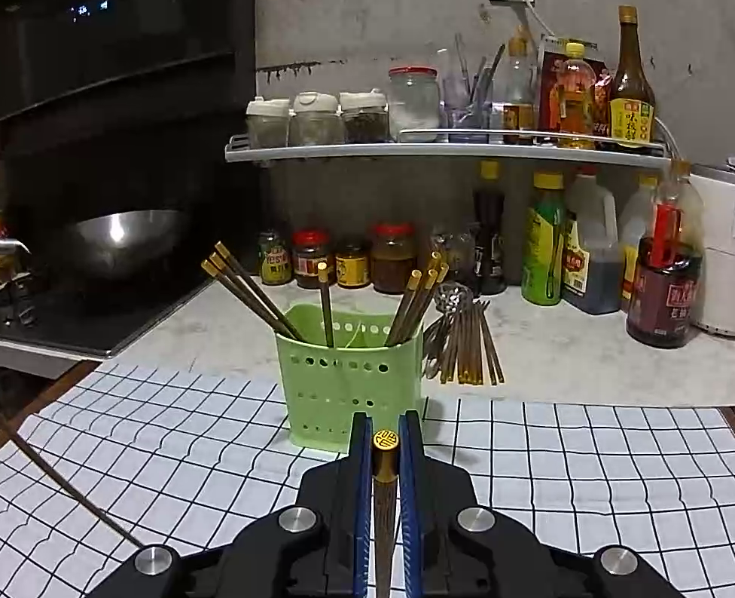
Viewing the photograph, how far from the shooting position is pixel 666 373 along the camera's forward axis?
574 millimetres

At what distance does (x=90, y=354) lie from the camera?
692 mm

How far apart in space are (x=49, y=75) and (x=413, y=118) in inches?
38.19

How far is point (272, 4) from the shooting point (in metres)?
0.817

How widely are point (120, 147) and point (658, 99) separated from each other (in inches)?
46.80

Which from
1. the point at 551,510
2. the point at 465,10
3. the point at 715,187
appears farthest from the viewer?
the point at 465,10

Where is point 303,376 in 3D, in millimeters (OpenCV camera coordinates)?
(-64, 77, 454)

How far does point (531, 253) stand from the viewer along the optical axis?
82.7cm

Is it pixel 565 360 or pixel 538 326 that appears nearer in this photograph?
pixel 565 360

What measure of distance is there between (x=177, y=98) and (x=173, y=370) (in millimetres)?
608

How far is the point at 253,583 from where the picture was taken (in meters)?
0.060

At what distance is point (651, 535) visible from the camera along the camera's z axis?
32.1 centimetres

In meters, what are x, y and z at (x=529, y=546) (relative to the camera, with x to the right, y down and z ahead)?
(0.027, 0.042, 0.067)

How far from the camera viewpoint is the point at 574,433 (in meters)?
0.475

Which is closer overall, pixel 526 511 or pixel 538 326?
pixel 526 511

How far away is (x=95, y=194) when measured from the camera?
103.0cm

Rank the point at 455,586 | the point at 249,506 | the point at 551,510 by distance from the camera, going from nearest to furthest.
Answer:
the point at 455,586 < the point at 551,510 < the point at 249,506

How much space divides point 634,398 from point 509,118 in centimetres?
50.6

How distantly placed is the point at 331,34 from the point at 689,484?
0.945 m

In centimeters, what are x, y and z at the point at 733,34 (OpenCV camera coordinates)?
(74.7, -55.8, 61.2)

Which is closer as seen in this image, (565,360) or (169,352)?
(565,360)

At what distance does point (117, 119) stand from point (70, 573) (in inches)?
38.67

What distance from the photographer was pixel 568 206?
30.87 inches
